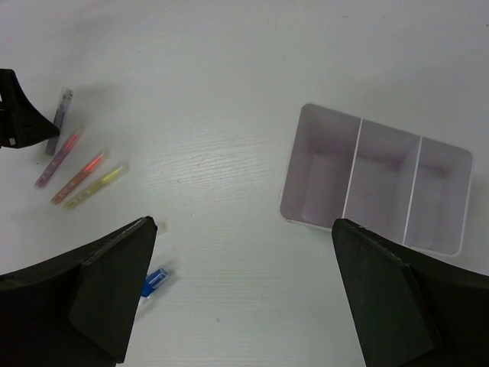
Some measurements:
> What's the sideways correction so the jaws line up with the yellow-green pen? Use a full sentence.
Compared with the fingertips, the yellow-green pen sits off to the side by 196 mm to the left.
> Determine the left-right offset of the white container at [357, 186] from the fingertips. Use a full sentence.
Laterally, the white container lies away from the gripper tips by 128 mm to the right.
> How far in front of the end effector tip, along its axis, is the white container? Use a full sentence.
To be level with the white container, the gripper must still advance 135 mm.
